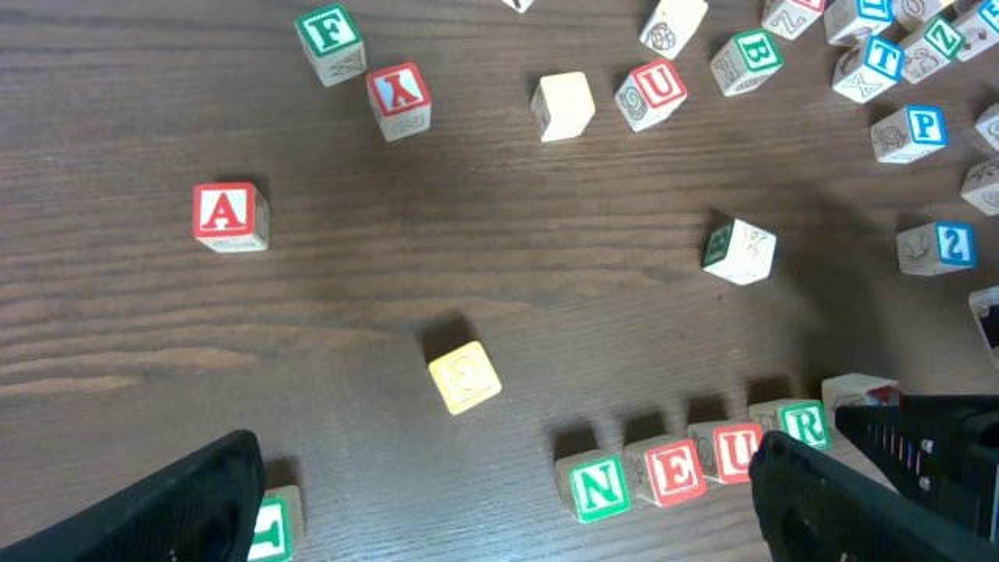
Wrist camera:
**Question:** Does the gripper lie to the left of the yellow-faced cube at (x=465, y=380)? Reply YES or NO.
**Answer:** NO

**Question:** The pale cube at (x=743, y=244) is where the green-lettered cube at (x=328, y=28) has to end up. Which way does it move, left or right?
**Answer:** Right

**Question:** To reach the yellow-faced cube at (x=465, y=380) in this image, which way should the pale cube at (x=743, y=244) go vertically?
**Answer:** Down

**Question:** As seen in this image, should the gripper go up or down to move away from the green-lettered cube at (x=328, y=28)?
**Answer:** Down

